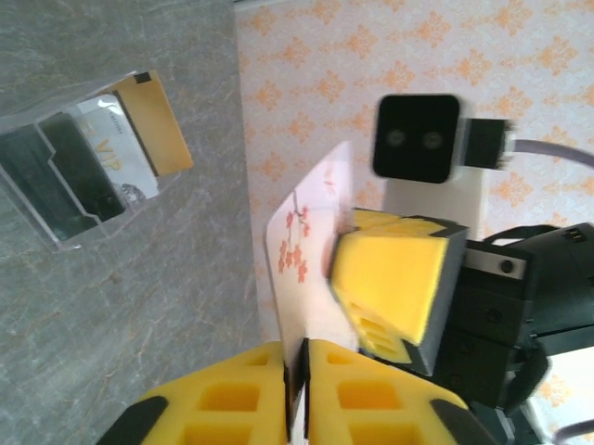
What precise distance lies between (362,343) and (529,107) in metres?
0.626

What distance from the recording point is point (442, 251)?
0.367ft

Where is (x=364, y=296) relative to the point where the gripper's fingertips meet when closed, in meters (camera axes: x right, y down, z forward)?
(0.020, -0.014, 0.012)

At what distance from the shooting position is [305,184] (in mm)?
84

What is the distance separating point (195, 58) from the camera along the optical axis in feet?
1.705

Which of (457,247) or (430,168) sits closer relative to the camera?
(457,247)

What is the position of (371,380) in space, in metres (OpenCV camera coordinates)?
(0.015, 0.030, 0.070)

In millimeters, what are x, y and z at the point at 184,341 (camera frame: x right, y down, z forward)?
(-140, 153, 470)

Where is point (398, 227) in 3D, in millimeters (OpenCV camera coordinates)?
(38, 1, 129)

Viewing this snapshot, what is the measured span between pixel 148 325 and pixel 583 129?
69.6 cm

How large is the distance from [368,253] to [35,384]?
30.2 cm

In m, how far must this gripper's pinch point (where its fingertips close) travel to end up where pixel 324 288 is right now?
0.020

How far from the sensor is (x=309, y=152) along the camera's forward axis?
0.707m

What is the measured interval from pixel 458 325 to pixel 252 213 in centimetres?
57.7

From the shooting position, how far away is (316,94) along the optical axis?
0.695 meters

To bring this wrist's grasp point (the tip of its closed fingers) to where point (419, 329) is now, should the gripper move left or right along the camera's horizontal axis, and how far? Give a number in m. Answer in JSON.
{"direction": "right", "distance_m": 0.037}

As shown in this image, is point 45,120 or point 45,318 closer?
point 45,120

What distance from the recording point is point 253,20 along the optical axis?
0.715 metres

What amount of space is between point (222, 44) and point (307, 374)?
630 millimetres

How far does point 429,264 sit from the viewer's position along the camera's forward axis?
0.363 ft

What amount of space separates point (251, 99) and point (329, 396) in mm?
729

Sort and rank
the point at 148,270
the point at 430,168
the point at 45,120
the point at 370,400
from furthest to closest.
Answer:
the point at 148,270
the point at 45,120
the point at 430,168
the point at 370,400

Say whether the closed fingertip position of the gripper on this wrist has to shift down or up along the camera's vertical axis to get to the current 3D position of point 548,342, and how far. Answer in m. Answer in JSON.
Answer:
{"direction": "down", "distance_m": 0.036}

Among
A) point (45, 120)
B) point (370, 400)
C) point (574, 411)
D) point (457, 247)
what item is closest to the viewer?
point (370, 400)

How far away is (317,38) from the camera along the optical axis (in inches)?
26.92

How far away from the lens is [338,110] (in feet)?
2.247
